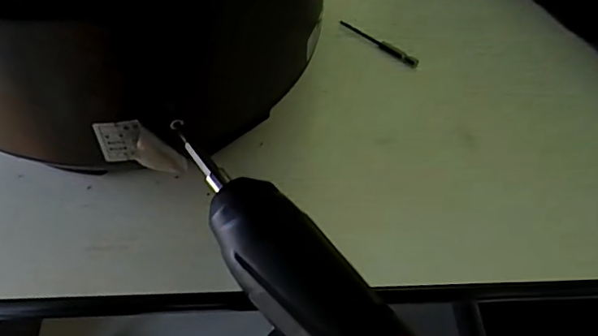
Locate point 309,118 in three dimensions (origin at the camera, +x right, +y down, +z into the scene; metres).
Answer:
(0.007, -0.033, 0.346)

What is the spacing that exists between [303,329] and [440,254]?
12.4 centimetres

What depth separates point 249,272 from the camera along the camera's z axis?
212 mm

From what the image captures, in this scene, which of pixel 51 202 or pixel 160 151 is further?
pixel 51 202

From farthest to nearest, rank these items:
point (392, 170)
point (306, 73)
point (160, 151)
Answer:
1. point (306, 73)
2. point (392, 170)
3. point (160, 151)

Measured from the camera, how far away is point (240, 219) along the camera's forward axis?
0.219 metres

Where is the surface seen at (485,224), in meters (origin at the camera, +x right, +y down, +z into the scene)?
(0.112, 0.034, 0.306)

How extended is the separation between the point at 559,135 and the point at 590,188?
0.044 m

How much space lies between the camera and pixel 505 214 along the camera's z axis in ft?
1.020

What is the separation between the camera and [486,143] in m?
0.340

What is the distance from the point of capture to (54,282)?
0.901 ft

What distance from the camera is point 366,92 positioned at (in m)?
0.363

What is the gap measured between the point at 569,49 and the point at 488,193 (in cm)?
16.8

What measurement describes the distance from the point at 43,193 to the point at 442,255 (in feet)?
0.785

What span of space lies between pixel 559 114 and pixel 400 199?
14.5 centimetres

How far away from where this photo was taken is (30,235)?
29.2cm

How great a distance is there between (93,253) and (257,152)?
0.114 meters

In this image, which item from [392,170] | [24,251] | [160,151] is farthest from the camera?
[392,170]

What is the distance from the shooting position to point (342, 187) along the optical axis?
12.50 inches

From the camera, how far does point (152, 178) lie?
0.315 m

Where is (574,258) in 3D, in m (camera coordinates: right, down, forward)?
(0.160, 0.052, 0.295)

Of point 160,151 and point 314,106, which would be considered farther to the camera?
point 314,106

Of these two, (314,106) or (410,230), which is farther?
(314,106)
